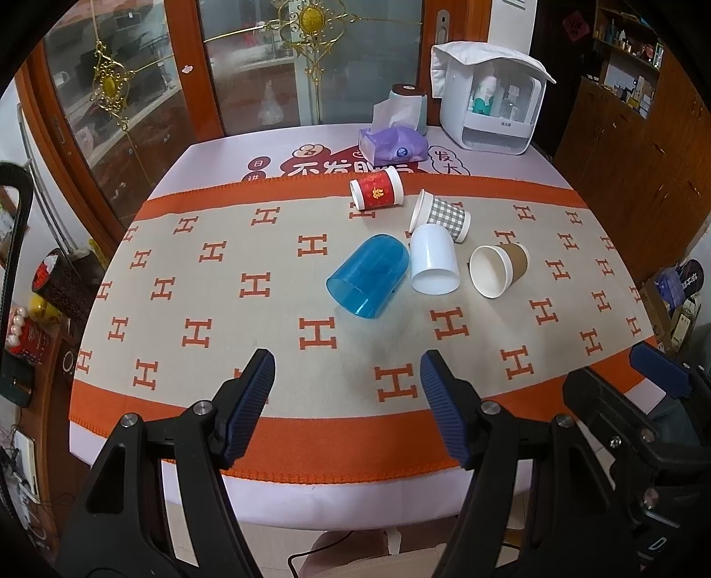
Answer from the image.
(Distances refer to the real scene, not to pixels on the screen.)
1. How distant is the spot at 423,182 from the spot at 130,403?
~66.7 cm
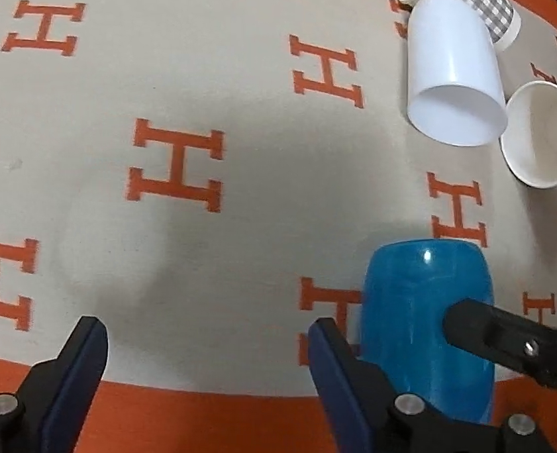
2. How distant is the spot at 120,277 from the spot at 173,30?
~14.8 cm
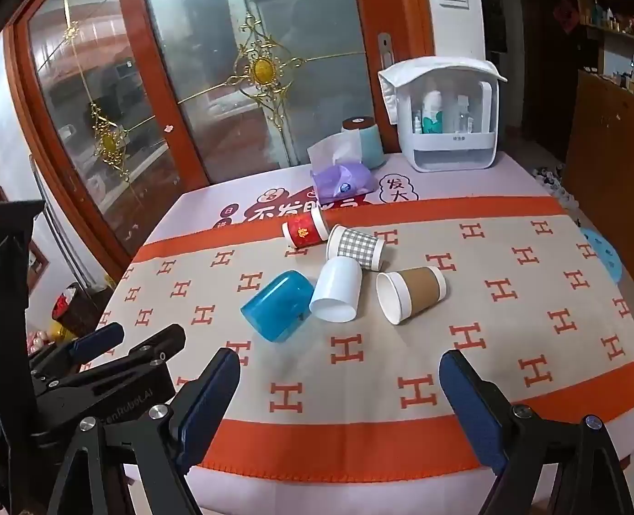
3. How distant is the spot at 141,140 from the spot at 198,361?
~93.0 cm
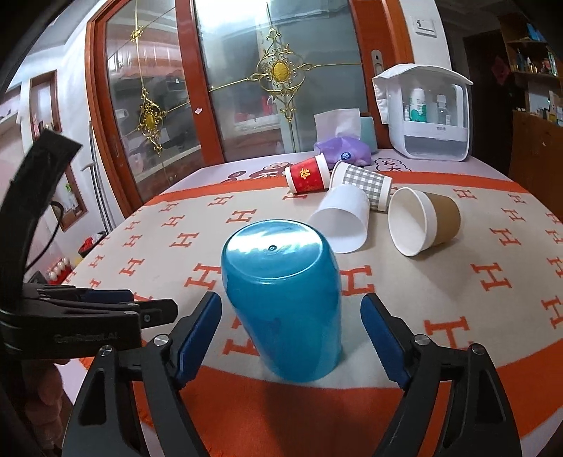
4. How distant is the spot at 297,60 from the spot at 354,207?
~72.2 cm
